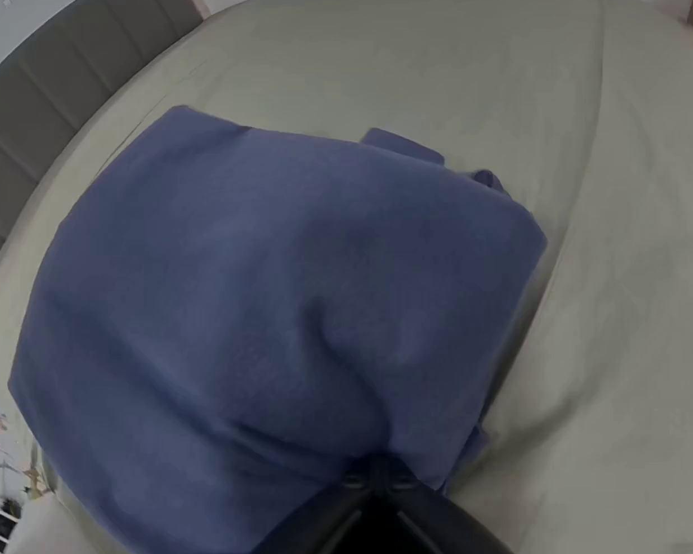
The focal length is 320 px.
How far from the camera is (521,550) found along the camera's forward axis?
6.9cm

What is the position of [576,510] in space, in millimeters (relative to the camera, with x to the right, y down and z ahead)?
(80, 79, 70)

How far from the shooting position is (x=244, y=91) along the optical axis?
25.3 cm

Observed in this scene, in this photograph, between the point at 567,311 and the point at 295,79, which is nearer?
the point at 567,311

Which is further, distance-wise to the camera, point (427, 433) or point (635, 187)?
point (635, 187)

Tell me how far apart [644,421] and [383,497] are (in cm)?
10.1

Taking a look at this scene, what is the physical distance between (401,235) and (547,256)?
62mm

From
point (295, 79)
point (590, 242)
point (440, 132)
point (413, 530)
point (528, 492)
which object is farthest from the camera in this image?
point (295, 79)

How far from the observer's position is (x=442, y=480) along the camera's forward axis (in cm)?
8.7

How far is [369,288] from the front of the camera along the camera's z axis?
94 mm

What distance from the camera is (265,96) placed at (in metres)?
0.232

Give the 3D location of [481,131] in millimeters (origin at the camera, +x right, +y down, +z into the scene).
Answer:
(68, -80, 149)

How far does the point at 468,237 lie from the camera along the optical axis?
0.094m

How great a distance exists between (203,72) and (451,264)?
42.7cm

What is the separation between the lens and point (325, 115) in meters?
0.190

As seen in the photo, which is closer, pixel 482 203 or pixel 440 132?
pixel 482 203

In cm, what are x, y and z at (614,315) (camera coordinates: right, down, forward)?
(10.0, 1.0, 9.0)

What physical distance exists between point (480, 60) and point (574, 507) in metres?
0.270

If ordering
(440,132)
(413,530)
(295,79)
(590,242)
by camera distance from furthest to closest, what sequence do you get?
1. (295,79)
2. (440,132)
3. (590,242)
4. (413,530)

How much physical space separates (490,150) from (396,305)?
10.3cm

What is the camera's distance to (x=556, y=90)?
0.157m

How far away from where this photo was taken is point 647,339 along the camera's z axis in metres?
0.082

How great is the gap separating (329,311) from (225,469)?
0.061 m
